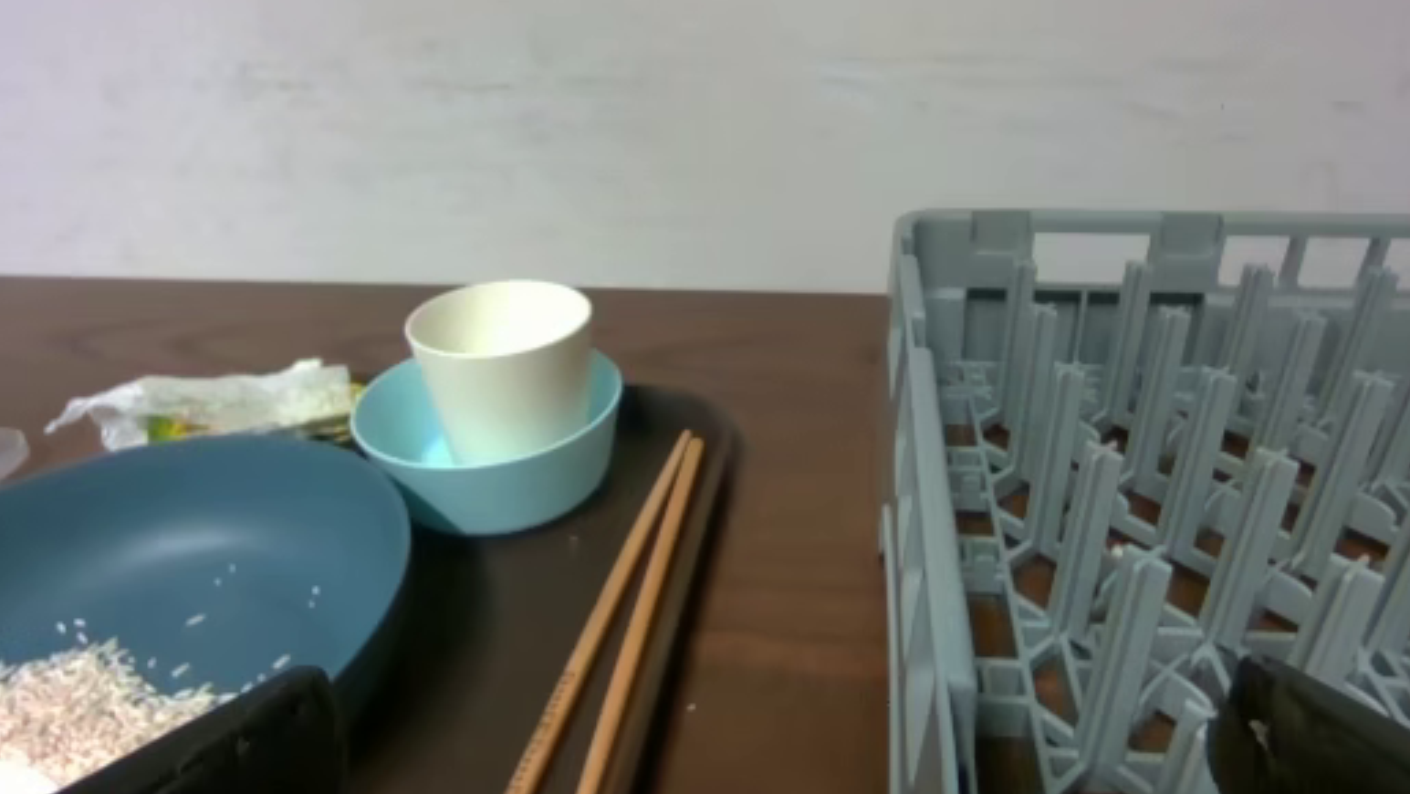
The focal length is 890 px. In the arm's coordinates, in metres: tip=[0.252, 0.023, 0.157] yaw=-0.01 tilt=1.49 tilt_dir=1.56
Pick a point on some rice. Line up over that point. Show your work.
Rice: at (64, 710)
Where the gripper would land: below the picture
Gap right in the picture ~ -0.246 m
Gap up in the picture ~ 0.147 m
Picture right, in the arm's axes = (cos(yaw), sin(yaw)) = (cos(-0.01), sin(-0.01)) = (1.000, -0.010)
Picture up, in the arm's axes = (-sin(yaw), cos(yaw)) = (0.010, 1.000)
Move = gap right * picture right + gap up * picture up = -0.246 * (1.000, -0.010) + 0.147 * (0.010, 1.000) = (-0.245, 0.149) m
Goal = tip + move = (0.252, 0.023) + (-0.245, 0.149) = (0.007, 0.172) m
Length of the move = sqrt((-0.245)**2 + 0.149**2) = 0.287 m
Lined up before moving (within 0.02 m)? 0.287 >= 0.02, so no
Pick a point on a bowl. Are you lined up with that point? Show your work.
Bowl: at (472, 499)
Where the gripper would land: below the picture
Gap right in the picture ~ -0.127 m
Gap up in the picture ~ 0.238 m
Picture right, in the arm's axes = (cos(yaw), sin(yaw)) = (cos(-0.01), sin(-0.01)) = (1.000, -0.010)
Picture up, in the arm's axes = (-sin(yaw), cos(yaw)) = (0.010, 1.000)
Move = gap right * picture right + gap up * picture up = -0.127 * (1.000, -0.010) + 0.238 * (0.010, 1.000) = (-0.125, 0.239) m
Goal = tip + move = (0.252, 0.023) + (-0.125, 0.239) = (0.127, 0.262) m
Length of the move = sqrt((-0.125)**2 + 0.239**2) = 0.270 m
Lined up (within 0.02 m)? 0.270 >= 0.02, so no
